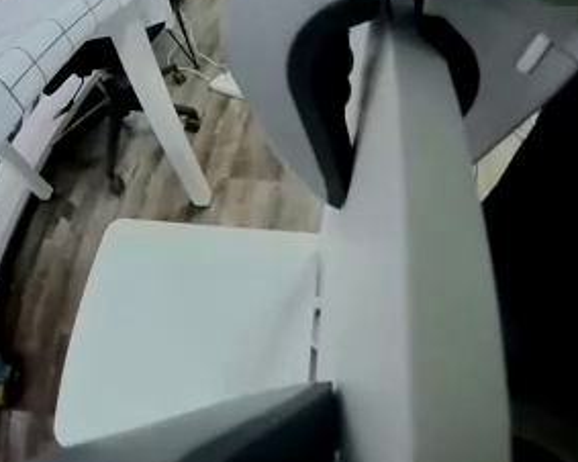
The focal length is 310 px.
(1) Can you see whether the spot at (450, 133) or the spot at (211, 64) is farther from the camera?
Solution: The spot at (211, 64) is more distant.
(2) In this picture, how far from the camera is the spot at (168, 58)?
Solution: Roughly 57.6 inches.
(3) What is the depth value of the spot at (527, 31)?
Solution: 2.1 inches from the camera.
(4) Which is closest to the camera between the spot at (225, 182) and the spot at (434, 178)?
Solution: The spot at (434, 178), by the look of it.
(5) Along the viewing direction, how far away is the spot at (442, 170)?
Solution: Depth: 2.8 inches.
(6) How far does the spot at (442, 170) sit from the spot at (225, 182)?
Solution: Somewhere around 42.4 inches.
